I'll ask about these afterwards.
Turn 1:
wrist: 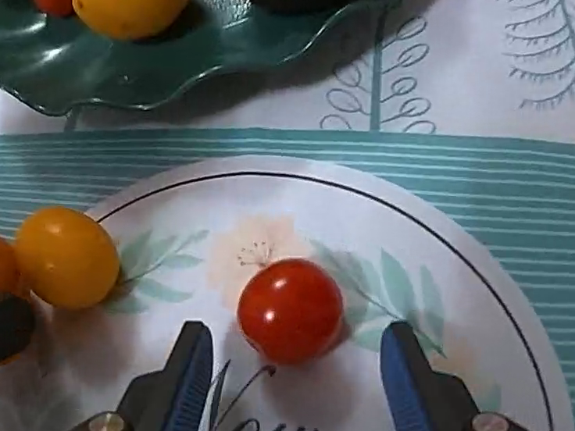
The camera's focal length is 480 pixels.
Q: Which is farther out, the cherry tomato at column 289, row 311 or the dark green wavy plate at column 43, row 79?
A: The dark green wavy plate.
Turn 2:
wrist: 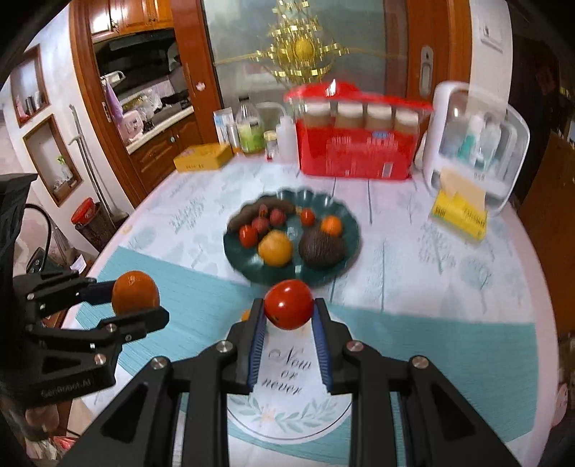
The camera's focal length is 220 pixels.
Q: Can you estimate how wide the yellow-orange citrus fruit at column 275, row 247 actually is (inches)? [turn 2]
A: 2.1 in.
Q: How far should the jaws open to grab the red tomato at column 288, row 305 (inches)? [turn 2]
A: 1.0 in.
